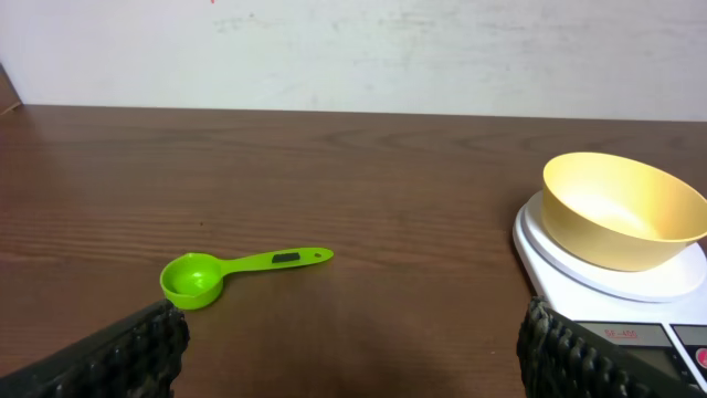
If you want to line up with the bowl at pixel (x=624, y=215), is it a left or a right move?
Right
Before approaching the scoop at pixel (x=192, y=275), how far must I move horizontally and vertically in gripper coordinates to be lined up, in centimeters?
Left 13.2 cm and down 11.1 cm
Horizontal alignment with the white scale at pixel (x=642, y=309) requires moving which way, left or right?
Right
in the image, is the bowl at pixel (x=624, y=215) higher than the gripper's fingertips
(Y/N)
Y
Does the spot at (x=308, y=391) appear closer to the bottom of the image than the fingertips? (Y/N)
Y
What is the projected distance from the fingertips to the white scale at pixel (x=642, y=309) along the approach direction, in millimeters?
Around 130 mm
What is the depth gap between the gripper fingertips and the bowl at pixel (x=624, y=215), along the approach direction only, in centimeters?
Around 21.0 cm
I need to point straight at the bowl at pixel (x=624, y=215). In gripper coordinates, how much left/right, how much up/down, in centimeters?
Right 24.1 cm and down 8.1 cm
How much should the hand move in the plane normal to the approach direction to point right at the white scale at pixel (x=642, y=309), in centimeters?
Right 21.2 cm and down 11.7 cm
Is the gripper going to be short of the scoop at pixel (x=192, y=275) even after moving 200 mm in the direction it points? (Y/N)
N
